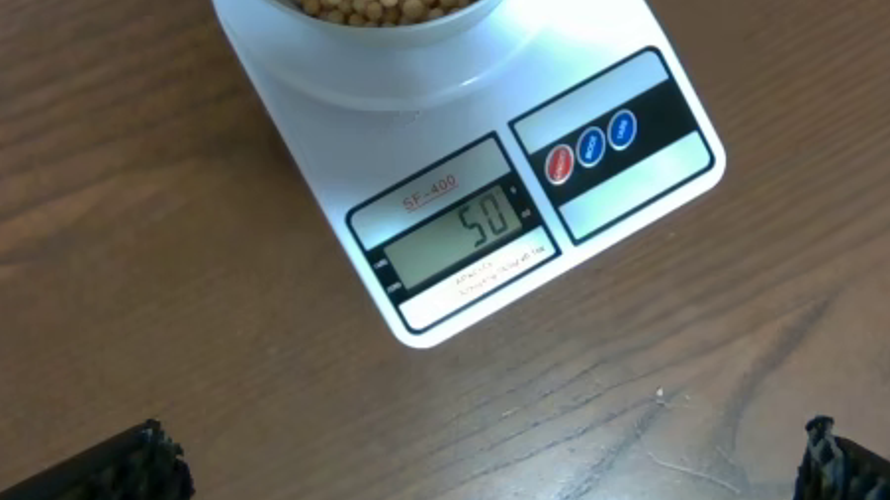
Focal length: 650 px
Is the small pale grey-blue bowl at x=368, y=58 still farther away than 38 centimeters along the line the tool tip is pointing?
no

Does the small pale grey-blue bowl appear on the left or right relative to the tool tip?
Easy: left.

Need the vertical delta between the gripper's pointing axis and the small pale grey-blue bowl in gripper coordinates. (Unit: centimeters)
I'd say 3.3 centimeters up.

